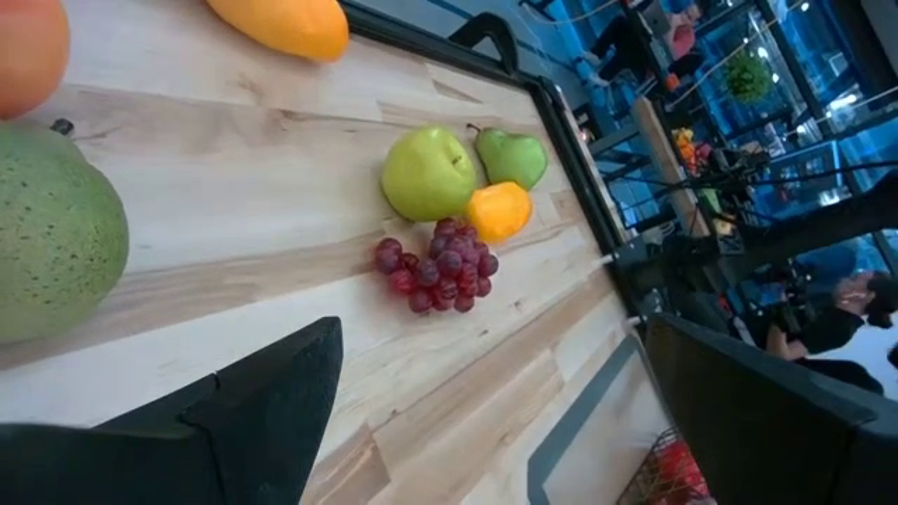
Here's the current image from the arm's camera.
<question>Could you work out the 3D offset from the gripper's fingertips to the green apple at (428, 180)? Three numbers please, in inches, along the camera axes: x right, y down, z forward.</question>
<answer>[-1.2, -3.1, 9.7]</answer>
